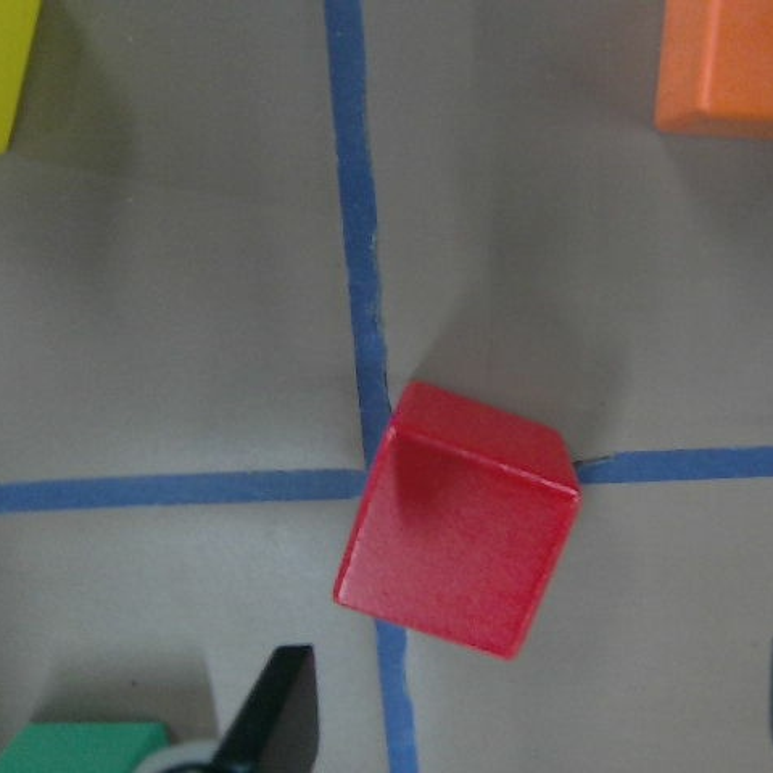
The width across the red block near (x=471, y=503) works out to 5 centimetres.
